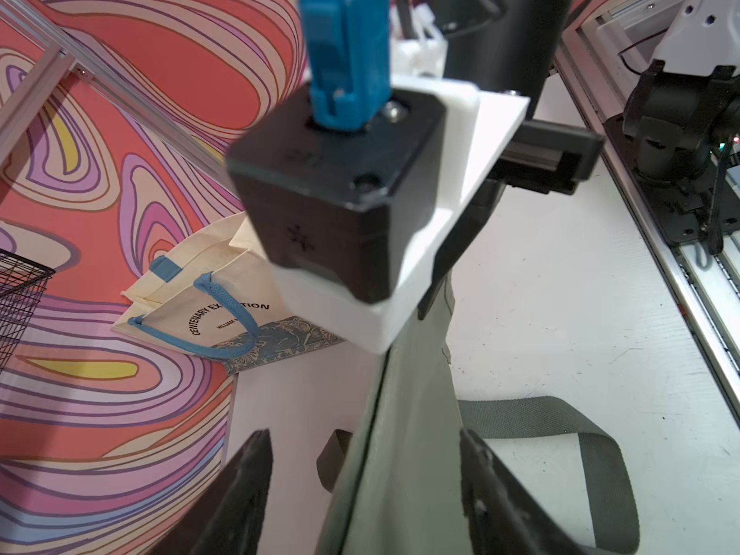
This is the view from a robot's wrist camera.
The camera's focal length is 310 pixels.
In three-dimensional space, how far apart are pixel column 646, row 253 and pixel column 322, row 70 in millimetres? Number only.
467

From where the camera sits, does pixel column 646, row 253 lie nearer than pixel column 185, row 501? Answer yes or no.
Yes

Camera-to-pixel column 727, row 232 range in millimetres? Number only.
347

Am I right that pixel column 698, row 236 is closer to the camera than pixel column 322, row 70, or not? Answer yes or no.
No

Figure out whether pixel column 103, row 262 or pixel column 555, row 291 is nearer the camera.
pixel column 555, row 291

How far is pixel column 103, row 262 from pixel column 555, row 291 in millimetres? Number only.
715

